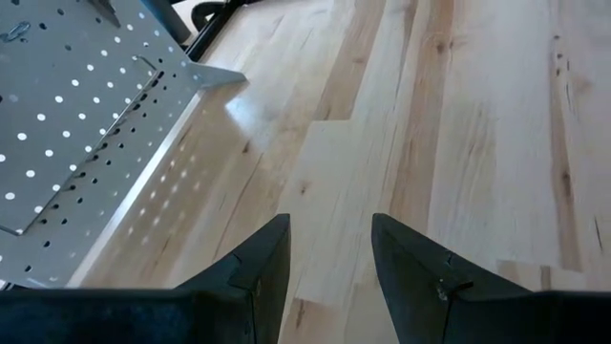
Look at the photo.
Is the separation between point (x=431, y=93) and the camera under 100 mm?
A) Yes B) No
B

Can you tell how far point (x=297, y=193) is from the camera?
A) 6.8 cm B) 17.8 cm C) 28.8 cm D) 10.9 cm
C

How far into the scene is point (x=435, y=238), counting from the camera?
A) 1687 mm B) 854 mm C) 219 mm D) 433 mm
C

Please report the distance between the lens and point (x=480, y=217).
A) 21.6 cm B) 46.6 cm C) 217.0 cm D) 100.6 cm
A

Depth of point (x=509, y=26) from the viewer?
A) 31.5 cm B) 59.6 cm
A

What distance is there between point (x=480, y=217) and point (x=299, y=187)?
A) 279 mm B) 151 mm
B

